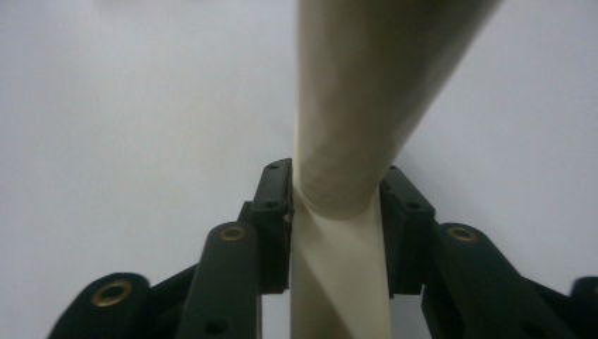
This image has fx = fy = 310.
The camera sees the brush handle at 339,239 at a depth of 82 mm.
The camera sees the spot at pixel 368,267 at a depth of 78 mm.
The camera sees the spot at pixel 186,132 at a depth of 210 mm.
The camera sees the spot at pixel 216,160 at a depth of 202 mm.
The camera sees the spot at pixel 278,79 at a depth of 228 mm.
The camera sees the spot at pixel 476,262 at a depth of 61 mm.
